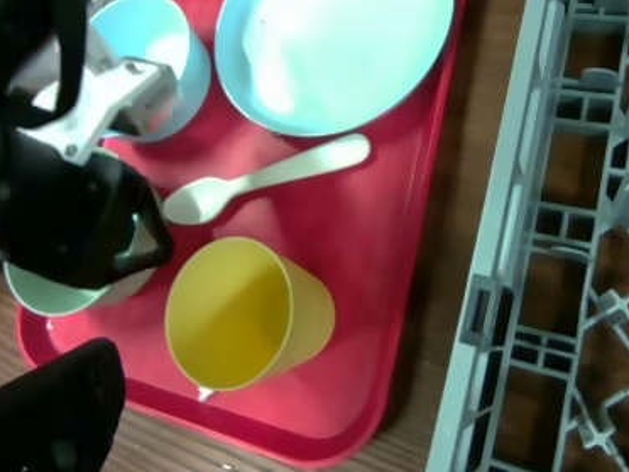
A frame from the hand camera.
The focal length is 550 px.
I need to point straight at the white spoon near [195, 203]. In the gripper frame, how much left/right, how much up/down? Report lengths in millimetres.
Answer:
left 137 and down 116
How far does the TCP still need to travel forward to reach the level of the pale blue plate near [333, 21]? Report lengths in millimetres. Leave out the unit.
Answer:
349
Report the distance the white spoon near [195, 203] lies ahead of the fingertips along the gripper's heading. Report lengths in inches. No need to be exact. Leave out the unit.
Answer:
11
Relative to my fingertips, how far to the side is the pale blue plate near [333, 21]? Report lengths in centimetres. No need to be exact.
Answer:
left 4
